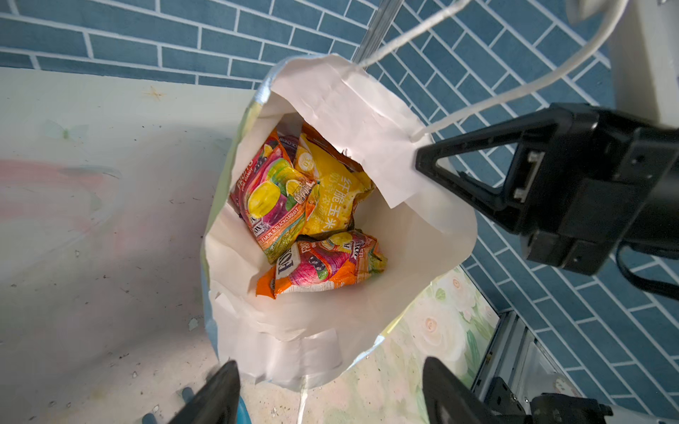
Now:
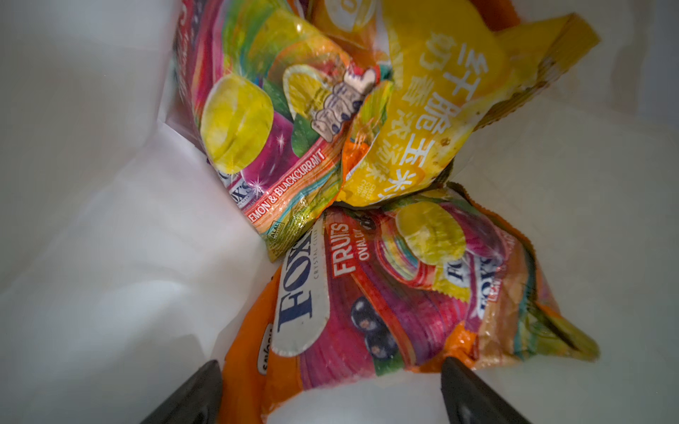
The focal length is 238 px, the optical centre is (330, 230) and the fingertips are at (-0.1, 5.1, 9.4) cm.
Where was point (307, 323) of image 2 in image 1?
[291, 268]
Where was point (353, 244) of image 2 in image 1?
[310, 244]
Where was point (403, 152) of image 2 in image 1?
[328, 210]
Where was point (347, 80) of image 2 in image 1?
[306, 183]
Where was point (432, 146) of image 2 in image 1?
[340, 208]
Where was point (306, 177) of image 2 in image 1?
[290, 220]
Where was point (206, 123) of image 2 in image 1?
[251, 197]
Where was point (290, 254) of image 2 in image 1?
[277, 255]
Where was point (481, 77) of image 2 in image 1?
[349, 185]
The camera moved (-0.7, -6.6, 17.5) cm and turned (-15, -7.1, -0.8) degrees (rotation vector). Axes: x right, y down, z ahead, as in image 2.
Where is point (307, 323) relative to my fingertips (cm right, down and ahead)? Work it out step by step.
Match in image 1: (291, 268)
Lens distortion: small
Corrected for the turn = (291, 268) rotated by (15, 7.1, 0.8) degrees = (321, 205)
Parallax in y = 205 − 323 = -118 px
Pixels from centre = 205 − 230 = -25 px
Depth = (focal length × move down − pixels from centre × move ahead) ÷ parallax = (238 × (-6.6) − (-25) × 17.5) ÷ (-118) = (-1570.8 − (-437.5)) ÷ (-118) = -1133.3 ÷ (-118) = 9.6 cm
Right of the camera ≈ -0.9 cm
Down from the camera ≈ 3.5 cm
From the fingertips = (right, down, depth) − fingertips = (-0.9, 3.5, 9.6) − (-0.1, 5.1, 9.4) = (-0.8, -1.6, 0.2) cm
Is that point where the fingertips would close? maybe
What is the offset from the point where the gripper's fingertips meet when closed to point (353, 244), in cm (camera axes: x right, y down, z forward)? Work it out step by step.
Match in image 1: (310, 244)
Lens distortion: small
Corrected for the turn = (310, 244) rotated by (15, 7.1, 0.8) degrees = (340, 181)
Parallax in y = 181 − 244 = -63 px
Pixels from centre = 181 − 230 = -49 px
Depth = (focal length × move down − pixels from centre × move ahead) ÷ parallax = (238 × (-6.6) − (-49) × 17.5) ÷ (-63) = (-1570.8 − (-857.5)) ÷ (-63) = -713.3 ÷ (-63) = 11.3 cm
Right of the camera = (x − centre x) × depth ÷ focal length = (353 − 330) × 11.3 ÷ 238 = 1.1 cm
Down from the camera = (y − centre y) × depth ÷ focal length = (244 − 230) × 11.3 ÷ 238 = 0.7 cm
From the fingertips = (right, down, depth) − fingertips = (1.1, 0.7, 11.3) − (-0.1, 5.1, 9.4) = (1.2, -4.4, 1.9) cm
Is that point where the fingertips would close? no
